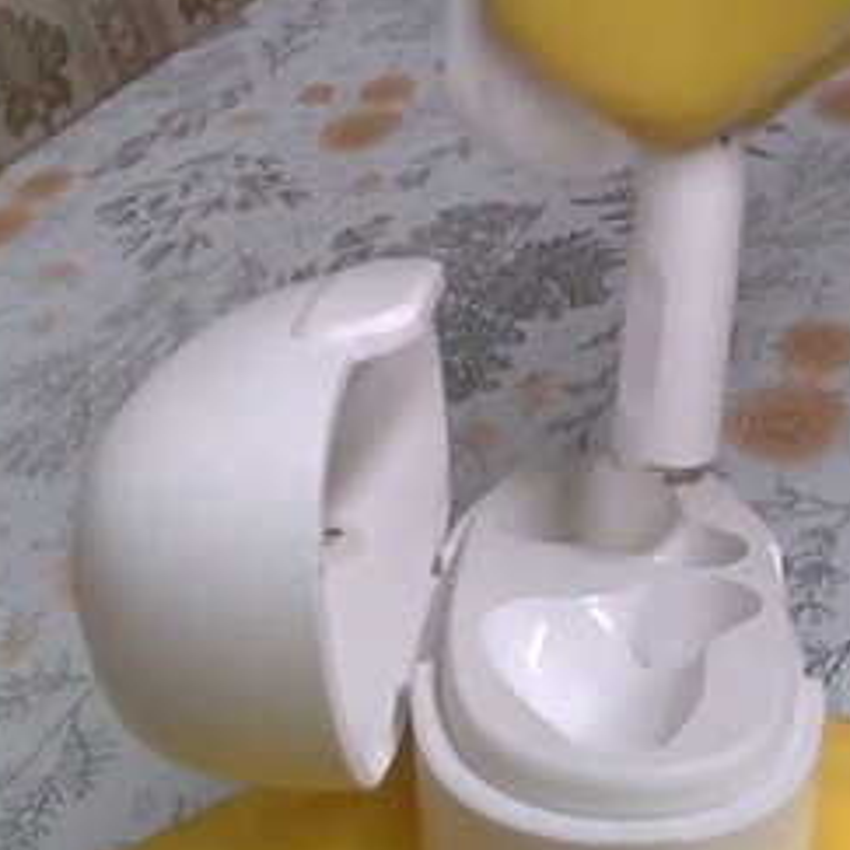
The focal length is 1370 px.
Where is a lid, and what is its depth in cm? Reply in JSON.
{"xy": [264, 494], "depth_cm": 6.4}
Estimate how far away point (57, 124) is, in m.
0.768
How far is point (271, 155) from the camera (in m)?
0.661
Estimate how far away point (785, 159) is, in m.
0.587
